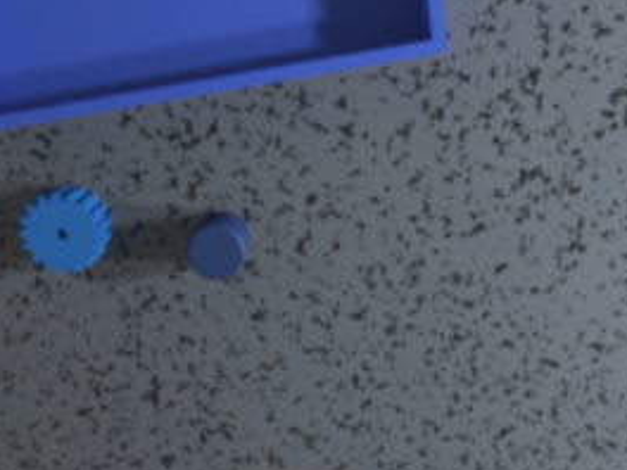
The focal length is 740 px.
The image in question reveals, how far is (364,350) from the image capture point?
0.437 metres

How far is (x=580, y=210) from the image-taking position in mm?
413

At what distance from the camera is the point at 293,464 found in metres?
0.459

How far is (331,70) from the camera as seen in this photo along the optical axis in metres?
0.362

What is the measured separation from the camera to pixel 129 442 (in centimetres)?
45.5

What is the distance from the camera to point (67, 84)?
0.392 m

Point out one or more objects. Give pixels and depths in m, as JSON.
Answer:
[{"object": "gear", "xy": [67, 229], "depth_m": 0.394}, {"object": "cylinder", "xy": [219, 245], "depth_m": 0.387}]

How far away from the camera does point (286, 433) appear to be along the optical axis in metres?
0.453
